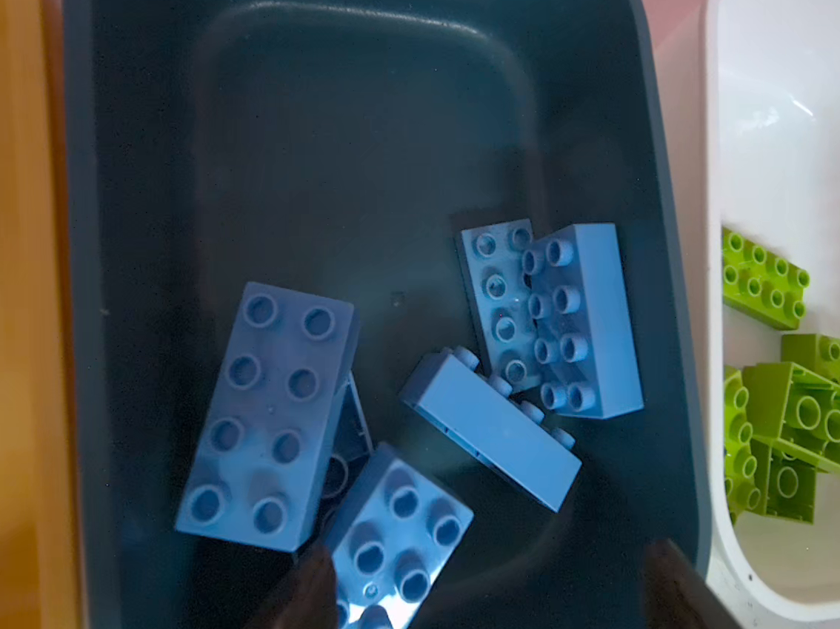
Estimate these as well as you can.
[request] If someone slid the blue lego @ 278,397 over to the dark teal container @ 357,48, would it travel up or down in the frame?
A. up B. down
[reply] A
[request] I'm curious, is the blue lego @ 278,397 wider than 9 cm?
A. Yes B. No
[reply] B
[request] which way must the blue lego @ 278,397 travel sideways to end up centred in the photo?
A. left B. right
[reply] B
